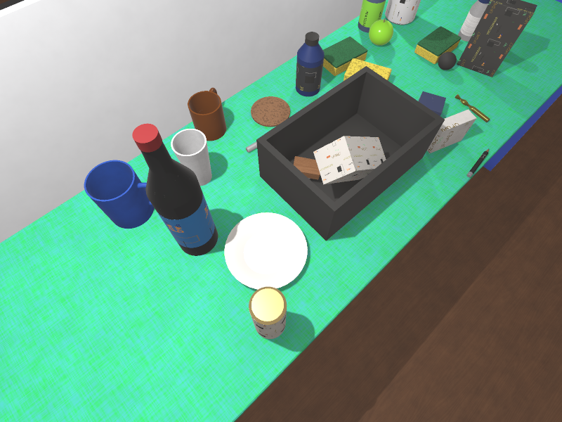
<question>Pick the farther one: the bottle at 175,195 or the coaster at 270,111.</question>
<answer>The coaster.</answer>
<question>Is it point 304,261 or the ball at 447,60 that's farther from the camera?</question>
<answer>The ball at 447,60.</answer>
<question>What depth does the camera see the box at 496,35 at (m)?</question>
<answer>0.809 m.</answer>
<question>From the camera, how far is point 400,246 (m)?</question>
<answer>0.666 m.</answer>
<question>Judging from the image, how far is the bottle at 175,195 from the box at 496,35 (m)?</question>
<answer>0.822 m.</answer>
